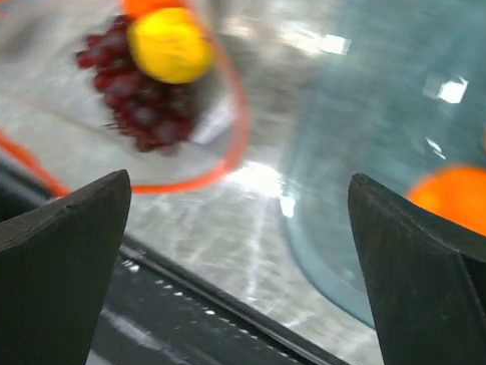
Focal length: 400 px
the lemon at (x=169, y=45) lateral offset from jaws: 6.0 cm to the left
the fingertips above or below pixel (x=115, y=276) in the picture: above
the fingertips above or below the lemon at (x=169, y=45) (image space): below
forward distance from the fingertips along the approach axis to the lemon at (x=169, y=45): 16.9 cm
